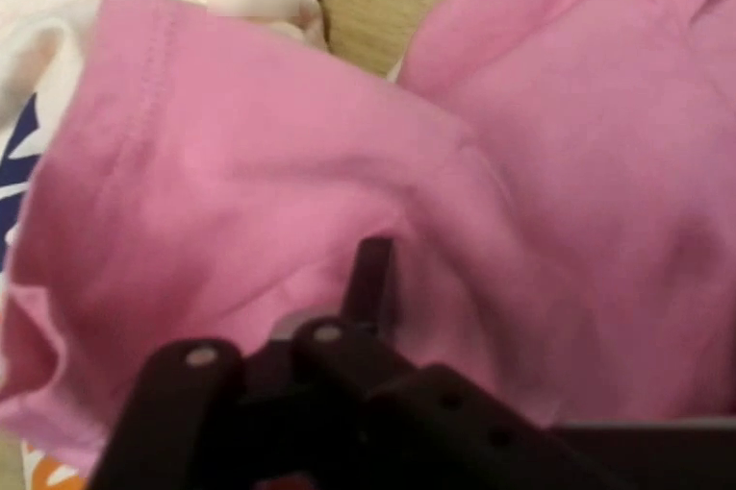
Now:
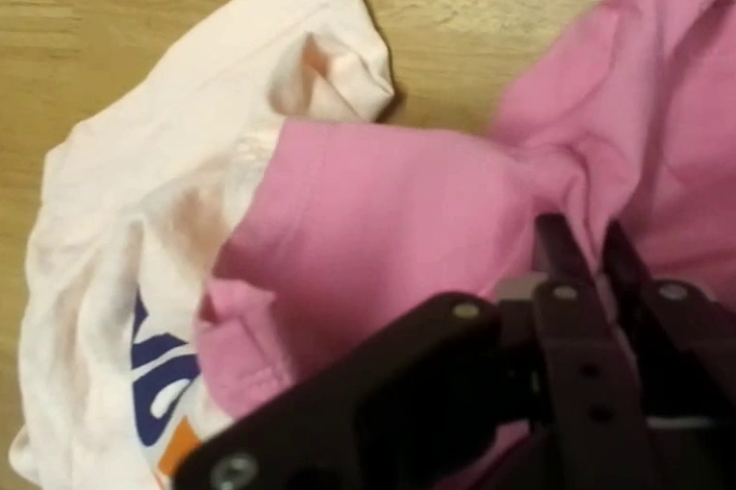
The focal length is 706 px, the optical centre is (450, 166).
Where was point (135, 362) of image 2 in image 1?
[0, 180]
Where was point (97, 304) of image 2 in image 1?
out of view
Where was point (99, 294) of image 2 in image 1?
out of view
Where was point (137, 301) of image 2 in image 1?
[25, 111]
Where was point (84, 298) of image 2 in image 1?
out of view
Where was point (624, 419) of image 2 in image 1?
on the gripper
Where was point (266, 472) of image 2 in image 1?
on the gripper
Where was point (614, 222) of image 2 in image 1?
moved
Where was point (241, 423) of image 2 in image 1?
on the gripper
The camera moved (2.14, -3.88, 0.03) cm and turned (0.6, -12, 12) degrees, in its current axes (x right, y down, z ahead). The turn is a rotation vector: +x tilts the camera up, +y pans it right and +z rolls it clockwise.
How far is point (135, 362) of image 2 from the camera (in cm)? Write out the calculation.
Same point in image 1: (0, 180)
Lens distortion: small
Corrected for the turn = (0, 180) rotated by (-0.6, 12, -12) degrees = (196, 255)
Disparity in y = 255 - 362 = -107 px
Pixels from centre = 255 - 166 = 89 px
Depth = (focal length × move down - pixels from centre × move ahead) / disparity = (706 × (-3.88) - 89 × 0.03) / (-107) = (-2739.28 - 2.67) / (-107) = -2741.95 / (-107) = 25.6 cm
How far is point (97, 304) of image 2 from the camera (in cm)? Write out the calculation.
Same point in image 1: out of view, so can't triangulate
Depth ≈ 25.7 cm
